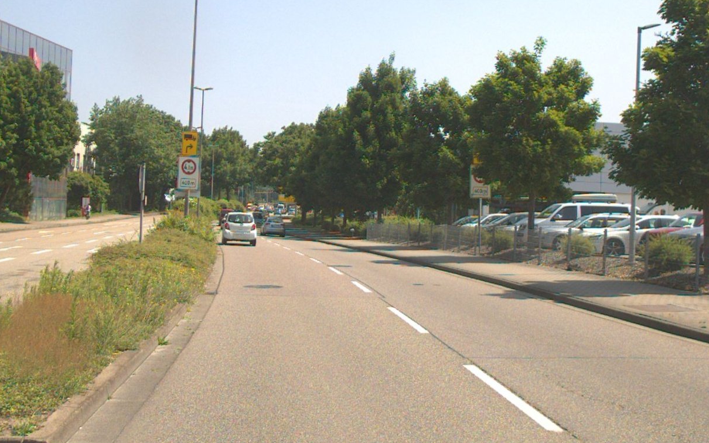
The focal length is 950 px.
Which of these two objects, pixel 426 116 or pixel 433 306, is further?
pixel 426 116

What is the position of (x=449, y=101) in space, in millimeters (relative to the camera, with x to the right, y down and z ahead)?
(4482, -5470, 45137)

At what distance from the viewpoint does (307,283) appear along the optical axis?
2125 cm

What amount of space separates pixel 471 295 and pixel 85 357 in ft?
38.6

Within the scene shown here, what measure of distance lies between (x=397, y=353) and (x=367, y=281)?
1129 centimetres

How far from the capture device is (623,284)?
68.3ft

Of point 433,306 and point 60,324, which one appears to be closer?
point 60,324

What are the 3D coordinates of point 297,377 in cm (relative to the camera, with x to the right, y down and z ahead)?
(-55, 143, 914)

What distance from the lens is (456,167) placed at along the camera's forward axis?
4343cm

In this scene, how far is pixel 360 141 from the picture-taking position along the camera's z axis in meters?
63.4

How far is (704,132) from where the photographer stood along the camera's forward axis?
19610 mm

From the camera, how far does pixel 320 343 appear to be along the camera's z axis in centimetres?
1151

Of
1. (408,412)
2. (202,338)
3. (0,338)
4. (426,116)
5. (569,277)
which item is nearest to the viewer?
(408,412)

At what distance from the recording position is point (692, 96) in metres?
21.1

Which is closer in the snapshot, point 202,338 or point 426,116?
point 202,338

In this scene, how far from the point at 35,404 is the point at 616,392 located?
5.07 meters

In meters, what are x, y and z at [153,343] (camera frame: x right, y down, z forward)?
(-2.23, 1.29, 10.42)

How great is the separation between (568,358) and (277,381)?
352 cm

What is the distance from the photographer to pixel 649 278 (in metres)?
22.1

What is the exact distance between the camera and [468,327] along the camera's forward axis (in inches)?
536

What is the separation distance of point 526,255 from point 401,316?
60.4 feet

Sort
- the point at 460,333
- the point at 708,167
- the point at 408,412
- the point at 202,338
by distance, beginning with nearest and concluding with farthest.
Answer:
the point at 408,412
the point at 202,338
the point at 460,333
the point at 708,167

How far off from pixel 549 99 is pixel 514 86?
181 cm
